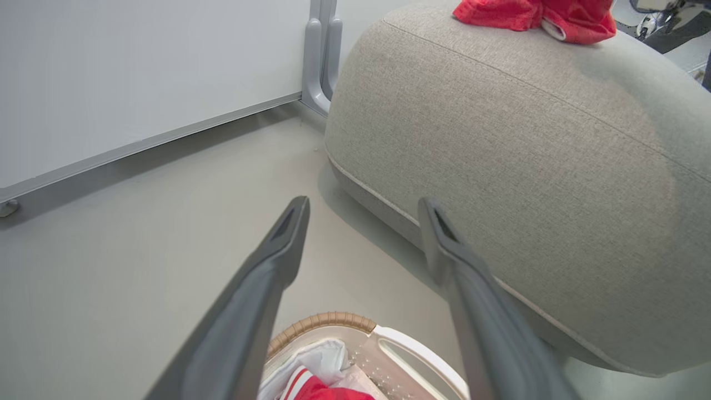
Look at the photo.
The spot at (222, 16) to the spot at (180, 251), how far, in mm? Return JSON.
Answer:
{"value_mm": 373}
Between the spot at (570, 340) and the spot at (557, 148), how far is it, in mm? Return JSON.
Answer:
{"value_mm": 257}
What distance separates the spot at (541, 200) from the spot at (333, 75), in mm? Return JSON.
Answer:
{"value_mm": 570}
